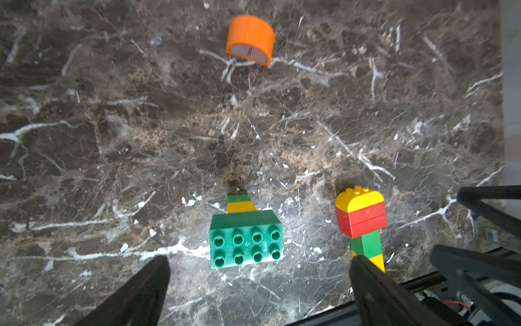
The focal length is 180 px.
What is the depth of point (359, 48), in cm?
29.2
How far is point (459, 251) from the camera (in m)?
0.118
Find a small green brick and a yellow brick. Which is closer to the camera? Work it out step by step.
Small green brick: pixel (234, 198), depth ≈ 25.0 cm
Yellow brick: pixel (248, 205), depth ≈ 21.9 cm
Depths: 21.9 < 25.0
Closer: yellow brick
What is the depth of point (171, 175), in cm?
25.0
